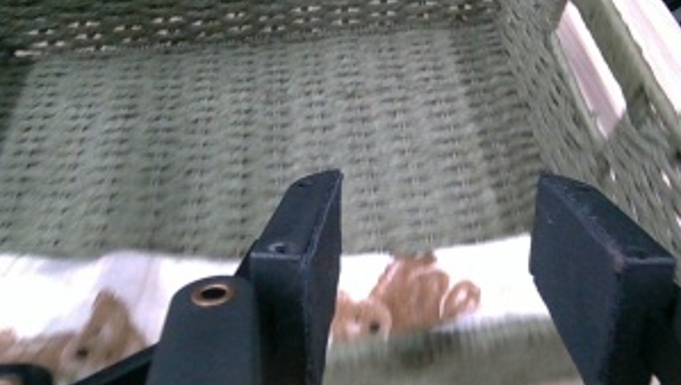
> Any idea how far point <636, 276> is from the cloth @ <55, 310>?
A) 0.130 m B) 0.496 m C) 0.253 m
C
> Point <661, 208> or the cloth @ <55, 310>: which one is nearer the camera?
A) point <661, 208> B) the cloth @ <55, 310>
A
> From where this photo was taken, how far away is point <30, 10>?
A) 0.738 m B) 0.492 m C) 1.106 m D) 0.329 m
D
> depth of point <263, 181>
A) 0.305 m B) 0.151 m
A
> How far is point <23, 60> from me, looking through this camera?
A) 0.190 m B) 0.362 m C) 0.100 m
B
> Where along the depth axis is point <233, 301>, counting from the camera?
A) 0.037 m B) 0.126 m C) 0.020 m D) 0.068 m
D
> Has point <636, 276> got more than 0.05 m of space between it and the camera?
A) Yes B) No
A
> Could you estimate how far point <69, 213> is from the camera?
A) 0.185 m B) 0.299 m
B
